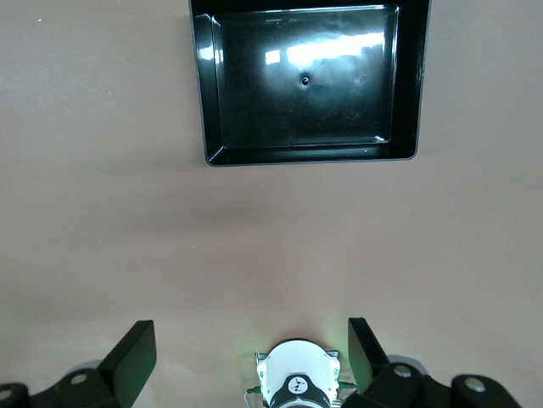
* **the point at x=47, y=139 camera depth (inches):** 24.1
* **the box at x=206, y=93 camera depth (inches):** 20.7
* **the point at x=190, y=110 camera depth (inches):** 23.1
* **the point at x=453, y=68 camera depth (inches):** 21.5
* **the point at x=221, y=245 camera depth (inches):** 26.4
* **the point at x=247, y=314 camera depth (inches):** 28.5
